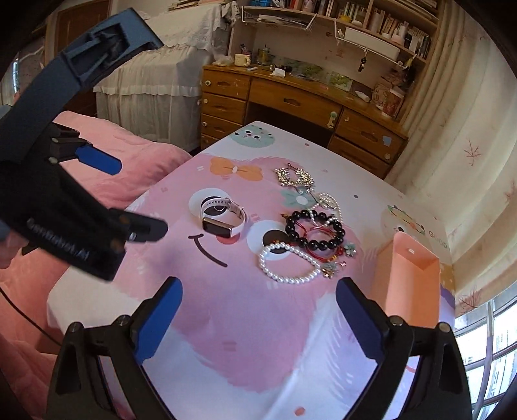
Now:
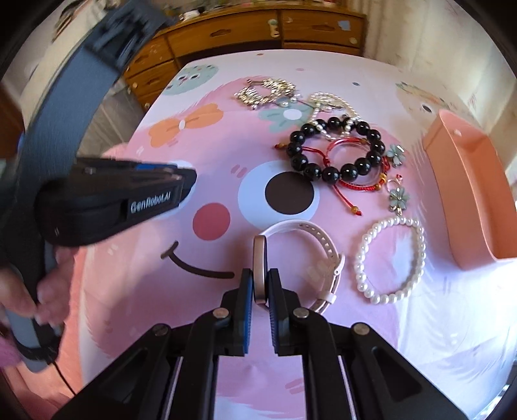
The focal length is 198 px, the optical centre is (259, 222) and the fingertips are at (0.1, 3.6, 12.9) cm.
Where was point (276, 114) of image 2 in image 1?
[292, 195]
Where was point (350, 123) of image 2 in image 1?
[330, 220]
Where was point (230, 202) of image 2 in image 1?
[243, 230]
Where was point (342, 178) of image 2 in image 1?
[308, 246]
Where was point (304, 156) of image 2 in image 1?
[294, 227]
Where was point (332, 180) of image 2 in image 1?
[302, 245]
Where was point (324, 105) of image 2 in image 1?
[324, 203]
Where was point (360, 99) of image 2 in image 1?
[350, 208]
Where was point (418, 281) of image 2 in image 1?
[330, 321]
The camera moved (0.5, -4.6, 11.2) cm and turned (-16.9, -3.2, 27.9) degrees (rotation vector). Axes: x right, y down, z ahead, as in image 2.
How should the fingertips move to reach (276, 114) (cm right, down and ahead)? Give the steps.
Same point in image 1: (292, 195)
Lens distortion: too large to triangulate
Depth ~ 20.1 cm
Right of the camera ~ 2.0 cm
Down from the camera ~ -12.3 cm
Offset = (right, down, depth) - fingertips = (2.0, -12.3, 20.1) - (0.1, 3.6, 12.9) = (1.9, -15.9, 7.2) cm
If I closed now, would that point be between the fingertips? no
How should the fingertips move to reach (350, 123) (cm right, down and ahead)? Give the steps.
Same point in image 1: (330, 220)
Lens distortion: too large to triangulate
Depth ~ 15.8 cm
Right of the camera ~ 8.7 cm
Down from the camera ~ -9.5 cm
Offset = (right, down, depth) - fingertips = (8.7, -9.5, 15.8) - (0.1, 3.6, 12.9) = (8.6, -13.1, 2.9) cm
If I closed now, would that point be between the fingertips? no
